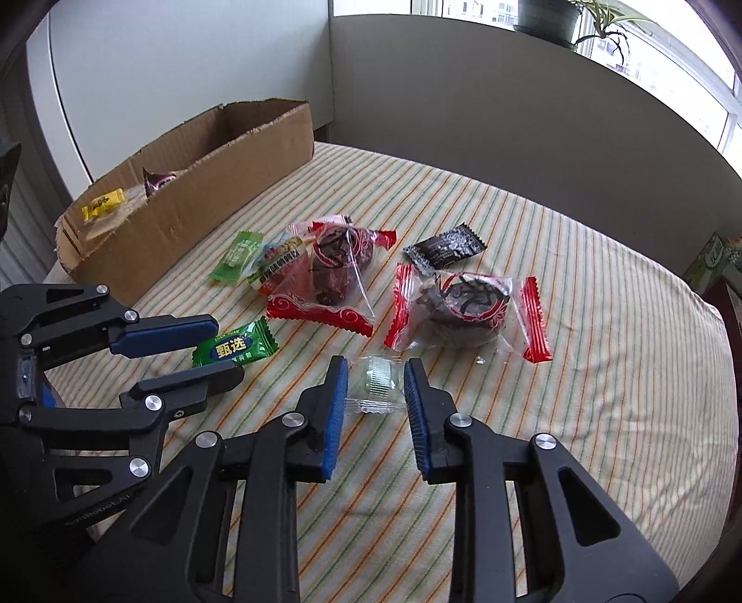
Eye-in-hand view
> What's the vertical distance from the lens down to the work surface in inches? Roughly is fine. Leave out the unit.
5
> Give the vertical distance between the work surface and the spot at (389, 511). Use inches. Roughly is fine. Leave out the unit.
0
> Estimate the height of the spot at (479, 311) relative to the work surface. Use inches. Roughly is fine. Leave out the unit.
1
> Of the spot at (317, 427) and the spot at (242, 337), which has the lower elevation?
spot at (242, 337)
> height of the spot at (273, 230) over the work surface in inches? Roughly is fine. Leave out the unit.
0
